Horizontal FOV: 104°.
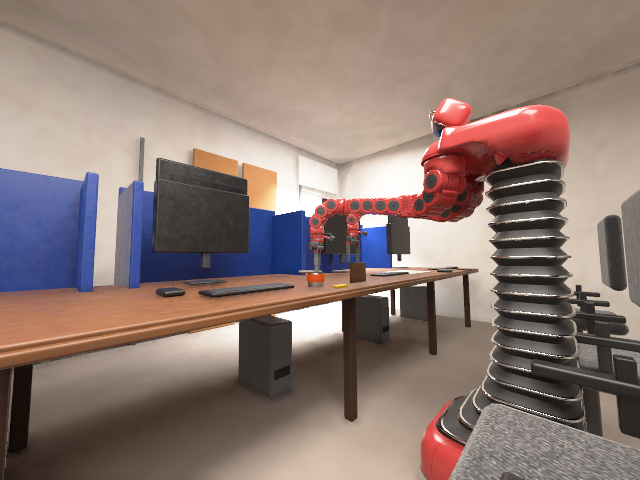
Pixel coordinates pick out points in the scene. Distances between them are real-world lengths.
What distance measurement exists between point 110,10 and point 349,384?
3.370 meters

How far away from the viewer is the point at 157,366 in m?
2.156

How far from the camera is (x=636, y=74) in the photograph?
2.689 m

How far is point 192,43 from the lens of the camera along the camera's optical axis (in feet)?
7.832

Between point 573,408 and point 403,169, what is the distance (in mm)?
4186

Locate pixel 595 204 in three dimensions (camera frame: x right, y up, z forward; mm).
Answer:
(3139, 404, 2853)

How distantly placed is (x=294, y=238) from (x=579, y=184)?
3.404m

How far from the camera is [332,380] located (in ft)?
6.193

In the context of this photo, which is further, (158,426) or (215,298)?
(158,426)

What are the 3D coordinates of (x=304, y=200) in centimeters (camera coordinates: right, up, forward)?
(-29.0, 73.9, 468.7)

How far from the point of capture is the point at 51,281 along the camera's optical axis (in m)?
1.516

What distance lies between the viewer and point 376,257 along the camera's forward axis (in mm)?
3729

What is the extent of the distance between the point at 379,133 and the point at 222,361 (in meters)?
3.909

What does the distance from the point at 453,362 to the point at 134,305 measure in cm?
239.5

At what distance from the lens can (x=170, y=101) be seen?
3115 mm

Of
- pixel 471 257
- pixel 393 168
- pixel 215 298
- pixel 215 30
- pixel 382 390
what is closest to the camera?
pixel 215 298

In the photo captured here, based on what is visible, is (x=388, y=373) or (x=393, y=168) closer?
(x=388, y=373)

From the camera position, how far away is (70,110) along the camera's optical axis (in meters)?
2.460

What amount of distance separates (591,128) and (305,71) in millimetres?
3356

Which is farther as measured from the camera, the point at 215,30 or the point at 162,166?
the point at 215,30

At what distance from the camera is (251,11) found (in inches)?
81.96

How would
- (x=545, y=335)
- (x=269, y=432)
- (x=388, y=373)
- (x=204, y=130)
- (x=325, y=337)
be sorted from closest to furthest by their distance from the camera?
(x=545, y=335), (x=269, y=432), (x=388, y=373), (x=325, y=337), (x=204, y=130)

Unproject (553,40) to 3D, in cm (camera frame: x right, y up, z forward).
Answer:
(222.4, 190.0, 238.5)
